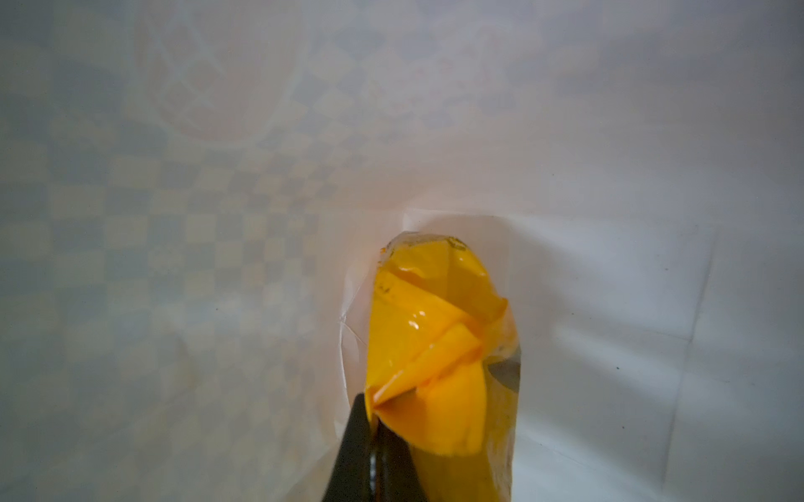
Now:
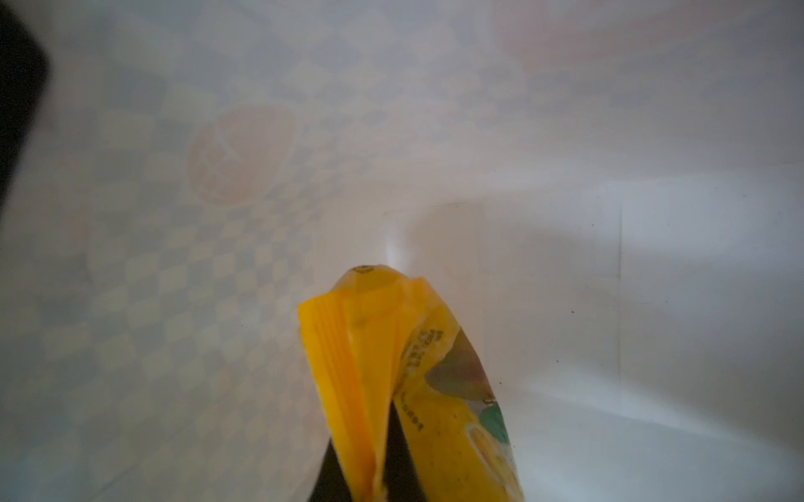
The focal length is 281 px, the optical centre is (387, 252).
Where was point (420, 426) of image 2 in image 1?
moved
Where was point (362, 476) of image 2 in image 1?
moved
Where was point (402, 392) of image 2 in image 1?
moved
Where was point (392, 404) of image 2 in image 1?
moved
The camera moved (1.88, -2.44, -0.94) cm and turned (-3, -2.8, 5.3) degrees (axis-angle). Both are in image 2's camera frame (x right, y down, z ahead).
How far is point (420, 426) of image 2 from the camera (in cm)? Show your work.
In image 1: it moved, so can't triangulate
Depth ≈ 7.8 cm
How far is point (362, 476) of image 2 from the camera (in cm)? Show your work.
In image 1: it moved, so can't triangulate
Depth ≈ 6.3 cm
